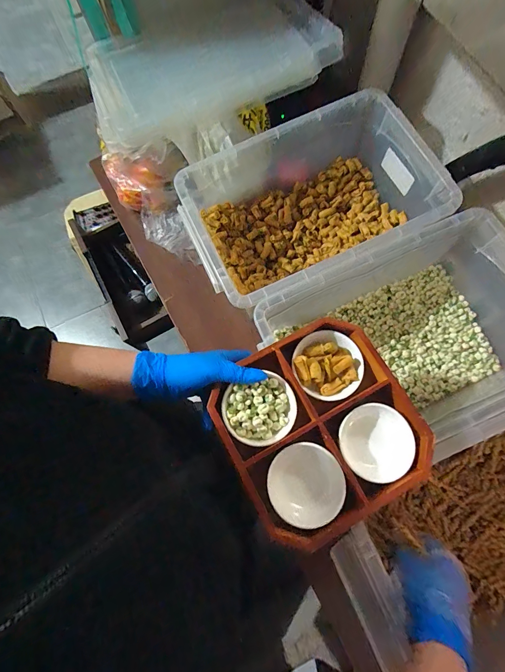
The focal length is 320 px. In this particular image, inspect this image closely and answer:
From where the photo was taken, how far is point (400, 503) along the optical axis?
18.65 inches

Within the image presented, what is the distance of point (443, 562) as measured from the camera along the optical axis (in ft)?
1.25

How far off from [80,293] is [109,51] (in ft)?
4.02

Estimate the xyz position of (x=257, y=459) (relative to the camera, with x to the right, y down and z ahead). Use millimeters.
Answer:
(5, 134, 349)

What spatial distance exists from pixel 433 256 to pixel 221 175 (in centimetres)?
40.0

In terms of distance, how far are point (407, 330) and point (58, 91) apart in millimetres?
2686

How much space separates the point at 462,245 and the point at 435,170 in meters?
0.13

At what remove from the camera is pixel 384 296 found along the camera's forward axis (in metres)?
0.59

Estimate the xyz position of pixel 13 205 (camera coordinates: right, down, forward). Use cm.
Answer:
(-131.8, -72.0, 177.0)

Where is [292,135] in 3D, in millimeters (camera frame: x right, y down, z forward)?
(72, -357, 569)

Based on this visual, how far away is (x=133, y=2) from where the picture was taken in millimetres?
647

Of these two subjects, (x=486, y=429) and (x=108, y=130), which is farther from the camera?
(x=108, y=130)

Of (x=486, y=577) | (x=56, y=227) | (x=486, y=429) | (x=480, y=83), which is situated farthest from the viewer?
(x=56, y=227)

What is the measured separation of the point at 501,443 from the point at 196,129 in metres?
0.72

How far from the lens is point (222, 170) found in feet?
1.85

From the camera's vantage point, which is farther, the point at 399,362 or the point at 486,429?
the point at 399,362

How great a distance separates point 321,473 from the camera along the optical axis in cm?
36.1

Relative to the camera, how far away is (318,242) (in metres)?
0.65

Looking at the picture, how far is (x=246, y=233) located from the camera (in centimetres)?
62.6

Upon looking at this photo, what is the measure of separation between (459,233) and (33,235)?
1.95 m

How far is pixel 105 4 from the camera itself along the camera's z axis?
635 mm

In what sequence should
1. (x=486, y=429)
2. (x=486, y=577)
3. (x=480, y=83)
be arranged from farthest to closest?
(x=480, y=83), (x=486, y=577), (x=486, y=429)

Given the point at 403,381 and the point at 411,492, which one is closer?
the point at 411,492
